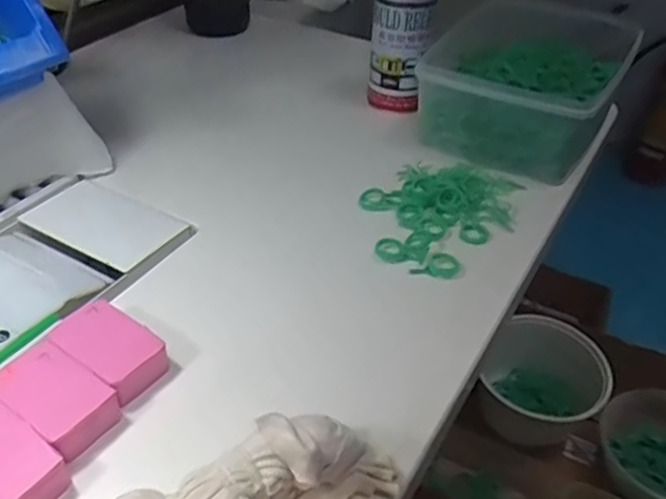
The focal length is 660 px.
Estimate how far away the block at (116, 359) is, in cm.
43.3
